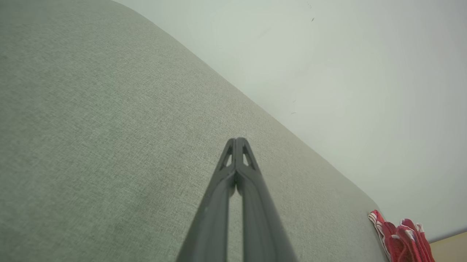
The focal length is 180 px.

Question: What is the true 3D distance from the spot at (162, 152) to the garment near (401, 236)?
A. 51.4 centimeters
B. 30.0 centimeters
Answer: A

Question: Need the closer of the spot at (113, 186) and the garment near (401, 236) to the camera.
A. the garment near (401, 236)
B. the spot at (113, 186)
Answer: B

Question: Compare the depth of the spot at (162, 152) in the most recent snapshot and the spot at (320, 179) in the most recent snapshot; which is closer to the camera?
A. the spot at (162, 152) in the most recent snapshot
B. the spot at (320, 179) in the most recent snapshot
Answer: A

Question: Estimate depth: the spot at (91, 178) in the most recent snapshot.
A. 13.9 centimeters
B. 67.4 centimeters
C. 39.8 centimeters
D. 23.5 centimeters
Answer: A

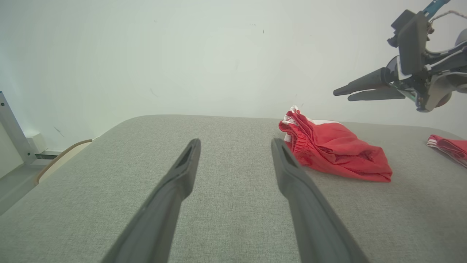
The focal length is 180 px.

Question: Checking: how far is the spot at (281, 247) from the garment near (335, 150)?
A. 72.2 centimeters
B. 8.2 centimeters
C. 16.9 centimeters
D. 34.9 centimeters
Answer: C

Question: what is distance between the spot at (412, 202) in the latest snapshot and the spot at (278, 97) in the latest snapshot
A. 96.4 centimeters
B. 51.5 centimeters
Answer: B

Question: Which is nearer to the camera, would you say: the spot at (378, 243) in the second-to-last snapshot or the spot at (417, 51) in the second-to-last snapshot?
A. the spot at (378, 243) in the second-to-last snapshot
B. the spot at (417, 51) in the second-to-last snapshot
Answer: A

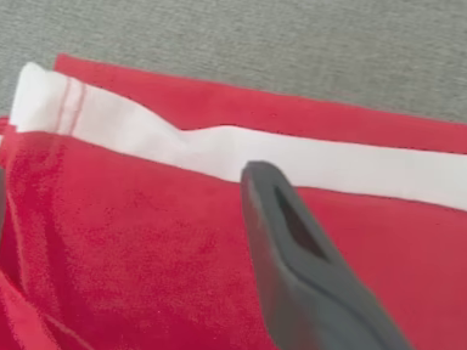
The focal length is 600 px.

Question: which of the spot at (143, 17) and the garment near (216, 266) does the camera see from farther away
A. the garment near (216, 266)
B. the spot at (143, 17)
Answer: B

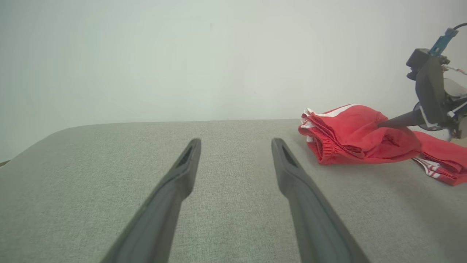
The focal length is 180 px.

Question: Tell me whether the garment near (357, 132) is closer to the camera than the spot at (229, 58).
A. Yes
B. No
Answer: A

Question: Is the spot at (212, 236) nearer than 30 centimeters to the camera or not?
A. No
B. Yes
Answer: B

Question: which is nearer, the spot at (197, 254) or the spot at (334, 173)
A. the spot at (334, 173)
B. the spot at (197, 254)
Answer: B

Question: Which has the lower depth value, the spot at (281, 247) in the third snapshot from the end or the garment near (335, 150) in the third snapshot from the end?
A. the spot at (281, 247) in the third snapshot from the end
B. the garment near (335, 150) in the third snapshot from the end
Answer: A

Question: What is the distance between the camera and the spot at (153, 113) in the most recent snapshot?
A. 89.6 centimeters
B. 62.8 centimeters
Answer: B

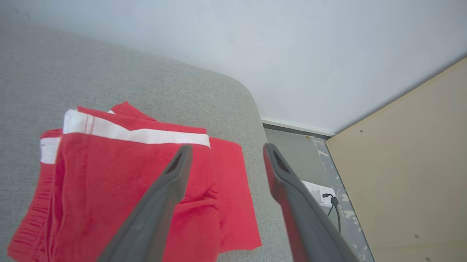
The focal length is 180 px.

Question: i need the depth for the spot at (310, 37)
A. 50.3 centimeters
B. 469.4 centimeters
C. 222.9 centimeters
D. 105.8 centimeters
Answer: A

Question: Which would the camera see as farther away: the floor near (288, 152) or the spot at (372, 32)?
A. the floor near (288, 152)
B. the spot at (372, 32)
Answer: A

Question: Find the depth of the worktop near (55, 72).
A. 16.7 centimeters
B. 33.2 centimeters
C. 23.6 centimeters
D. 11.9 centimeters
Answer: C

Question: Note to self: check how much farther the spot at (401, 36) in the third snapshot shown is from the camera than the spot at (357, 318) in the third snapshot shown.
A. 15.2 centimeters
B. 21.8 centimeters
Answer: A

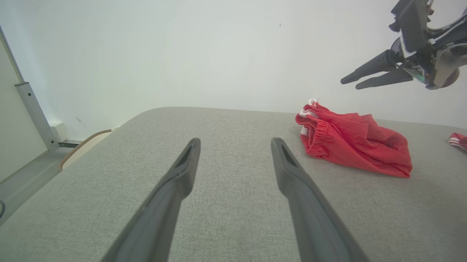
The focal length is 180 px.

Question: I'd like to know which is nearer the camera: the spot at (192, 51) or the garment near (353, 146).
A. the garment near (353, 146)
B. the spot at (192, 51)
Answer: A

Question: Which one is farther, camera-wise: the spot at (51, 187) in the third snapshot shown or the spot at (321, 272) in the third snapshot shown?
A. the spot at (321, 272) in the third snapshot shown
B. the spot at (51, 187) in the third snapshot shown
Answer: B

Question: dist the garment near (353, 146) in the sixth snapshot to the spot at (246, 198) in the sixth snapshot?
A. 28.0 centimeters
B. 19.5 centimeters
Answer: B

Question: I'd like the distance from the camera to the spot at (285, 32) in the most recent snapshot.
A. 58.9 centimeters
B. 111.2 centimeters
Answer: A

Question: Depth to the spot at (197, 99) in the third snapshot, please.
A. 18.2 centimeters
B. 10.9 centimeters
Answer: A

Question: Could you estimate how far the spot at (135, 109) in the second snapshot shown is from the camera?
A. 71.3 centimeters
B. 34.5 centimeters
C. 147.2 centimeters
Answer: A

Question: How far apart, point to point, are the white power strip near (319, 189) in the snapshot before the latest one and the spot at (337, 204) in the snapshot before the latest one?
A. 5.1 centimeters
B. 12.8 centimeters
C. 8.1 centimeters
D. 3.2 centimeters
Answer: B

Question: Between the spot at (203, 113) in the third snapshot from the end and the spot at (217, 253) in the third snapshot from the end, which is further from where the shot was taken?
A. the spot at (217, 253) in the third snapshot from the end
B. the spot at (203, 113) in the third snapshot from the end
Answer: B

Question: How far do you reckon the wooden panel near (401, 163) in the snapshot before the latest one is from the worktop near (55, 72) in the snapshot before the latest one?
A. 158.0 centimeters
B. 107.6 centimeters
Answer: B

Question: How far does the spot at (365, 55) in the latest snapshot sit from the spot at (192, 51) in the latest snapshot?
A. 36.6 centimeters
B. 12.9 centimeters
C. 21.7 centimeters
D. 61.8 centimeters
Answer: D

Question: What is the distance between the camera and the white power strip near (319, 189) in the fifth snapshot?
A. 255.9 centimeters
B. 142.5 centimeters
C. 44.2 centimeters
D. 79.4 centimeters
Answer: D

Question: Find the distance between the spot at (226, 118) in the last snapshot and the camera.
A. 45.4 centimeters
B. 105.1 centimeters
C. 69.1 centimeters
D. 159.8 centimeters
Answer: A

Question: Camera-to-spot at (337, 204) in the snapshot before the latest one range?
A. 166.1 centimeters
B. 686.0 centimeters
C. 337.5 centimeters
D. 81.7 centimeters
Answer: D

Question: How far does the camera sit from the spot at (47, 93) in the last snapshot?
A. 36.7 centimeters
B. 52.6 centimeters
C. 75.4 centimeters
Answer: C

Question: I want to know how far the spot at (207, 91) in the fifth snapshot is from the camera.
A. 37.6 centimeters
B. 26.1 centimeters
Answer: A

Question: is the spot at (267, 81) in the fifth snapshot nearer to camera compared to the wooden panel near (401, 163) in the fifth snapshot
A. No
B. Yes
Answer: B

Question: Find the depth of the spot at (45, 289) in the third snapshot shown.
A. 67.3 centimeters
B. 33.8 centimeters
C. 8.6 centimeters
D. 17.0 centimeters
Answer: D

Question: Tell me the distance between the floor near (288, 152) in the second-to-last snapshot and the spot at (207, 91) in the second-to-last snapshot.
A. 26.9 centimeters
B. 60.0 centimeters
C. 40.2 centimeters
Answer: B

